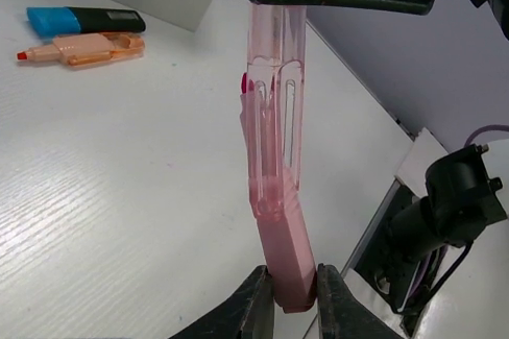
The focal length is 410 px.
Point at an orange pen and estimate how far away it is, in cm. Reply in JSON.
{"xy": [80, 50], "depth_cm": 34.8}
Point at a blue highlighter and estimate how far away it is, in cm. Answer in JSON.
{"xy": [86, 20], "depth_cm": 36.1}
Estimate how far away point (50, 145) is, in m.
0.31
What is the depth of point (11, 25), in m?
0.33
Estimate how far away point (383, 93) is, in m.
0.72
